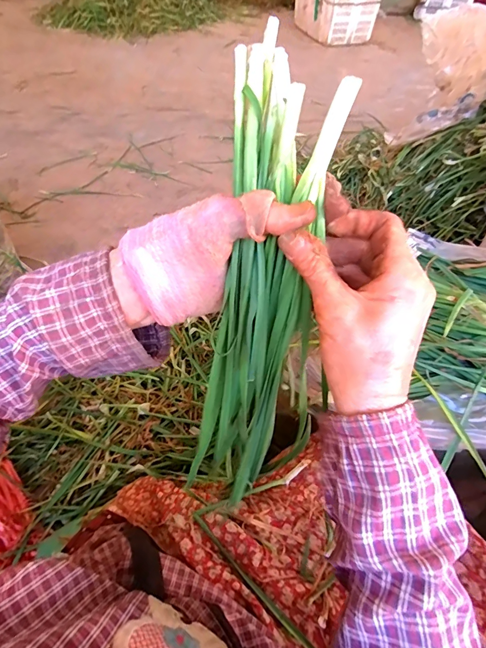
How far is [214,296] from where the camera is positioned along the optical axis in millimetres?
257

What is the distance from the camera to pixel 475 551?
0.388 m

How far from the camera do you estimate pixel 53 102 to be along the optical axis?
1.975 metres

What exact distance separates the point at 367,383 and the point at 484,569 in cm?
33.2

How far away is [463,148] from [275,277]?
134.1 centimetres

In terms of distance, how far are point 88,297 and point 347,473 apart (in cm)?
19.6

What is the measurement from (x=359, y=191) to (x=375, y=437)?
1.394m

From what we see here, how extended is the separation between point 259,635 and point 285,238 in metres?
0.378

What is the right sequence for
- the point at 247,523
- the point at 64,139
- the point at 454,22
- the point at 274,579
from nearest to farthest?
the point at 274,579 → the point at 247,523 → the point at 454,22 → the point at 64,139

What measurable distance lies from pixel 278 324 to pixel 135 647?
23.9 centimetres

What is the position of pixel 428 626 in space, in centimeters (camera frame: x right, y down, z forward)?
(9.9, 16.1, 19.3)

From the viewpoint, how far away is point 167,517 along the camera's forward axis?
1.513ft

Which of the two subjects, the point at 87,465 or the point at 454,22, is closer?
the point at 87,465

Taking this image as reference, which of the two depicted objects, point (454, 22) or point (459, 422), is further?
point (454, 22)

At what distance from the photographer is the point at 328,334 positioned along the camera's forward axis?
0.694 feet

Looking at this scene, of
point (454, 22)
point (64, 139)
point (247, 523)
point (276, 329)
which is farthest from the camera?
point (64, 139)

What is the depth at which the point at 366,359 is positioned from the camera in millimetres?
201

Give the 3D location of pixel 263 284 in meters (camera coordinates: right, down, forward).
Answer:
(0.014, -0.027, 0.249)

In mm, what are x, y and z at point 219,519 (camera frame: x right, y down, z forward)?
(-29, 238, 443)

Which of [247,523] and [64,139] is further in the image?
[64,139]

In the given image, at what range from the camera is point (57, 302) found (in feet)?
0.799

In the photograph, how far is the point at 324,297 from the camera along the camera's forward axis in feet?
0.699

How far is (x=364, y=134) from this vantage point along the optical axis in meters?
1.927
